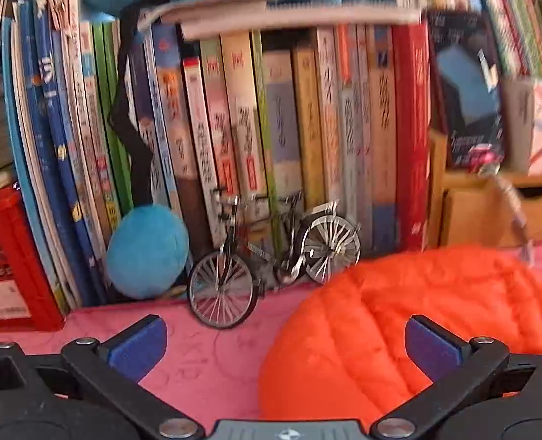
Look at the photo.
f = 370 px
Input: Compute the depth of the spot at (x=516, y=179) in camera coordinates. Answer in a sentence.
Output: The depth is 31.1 centimeters.
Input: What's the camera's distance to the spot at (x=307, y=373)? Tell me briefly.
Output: Somewhere near 18.0 centimeters.
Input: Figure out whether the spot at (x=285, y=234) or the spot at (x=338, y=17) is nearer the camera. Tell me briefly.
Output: The spot at (x=338, y=17).
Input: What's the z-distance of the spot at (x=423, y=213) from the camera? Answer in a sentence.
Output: It's about 31.2 centimeters away.
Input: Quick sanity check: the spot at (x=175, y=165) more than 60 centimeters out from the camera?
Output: No.
